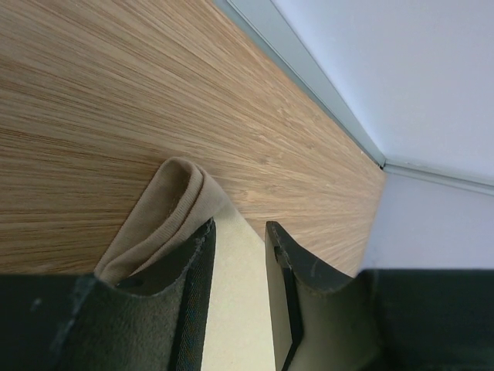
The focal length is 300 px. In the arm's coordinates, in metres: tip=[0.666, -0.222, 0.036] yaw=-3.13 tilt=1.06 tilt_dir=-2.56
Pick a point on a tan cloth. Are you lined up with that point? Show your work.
Tan cloth: pixel (182, 196)
Spot straight below the gripper: (221, 217)
Error right in the image: about -0.029 m
Error up in the image: about 0.023 m
Image right, in the arm's axes = (cos(yaw), sin(yaw)) = (cos(-3.13), sin(-3.13)) = (-1.000, -0.012)
Image up, in the arm's axes = (-sin(yaw), cos(yaw)) = (0.012, -1.000)
Move = error right * image right + error up * image up = -0.029 * (-1.000, -0.012) + 0.023 * (0.012, -1.000) = (0.029, -0.023) m
New position = tip + move = (0.666, -0.222) + (0.029, -0.023) = (0.695, -0.245) m
Length of the move = sqrt(0.029^2 + (-0.023)^2) = 0.037 m
Lined up (within 0.02 m)? 0.037 >= 0.02, so no
